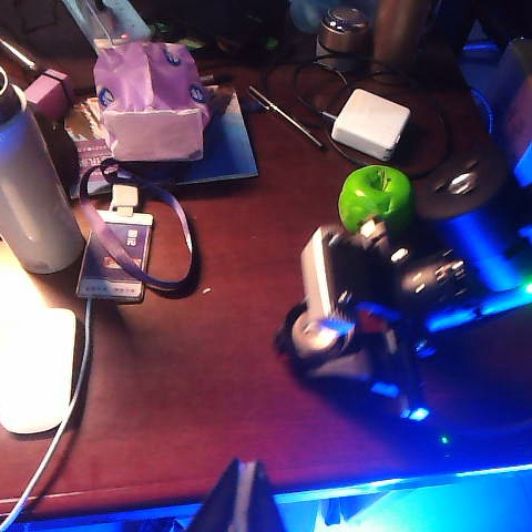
> How far are the tips of the gripper jaws from the mouse?
The fingertips are 16.0 inches from the mouse.
> Does the card lie left or right of the jaws?
From what I can see, left.
> would 9.4 inches of forward travel leave the gripper short of the card
Yes
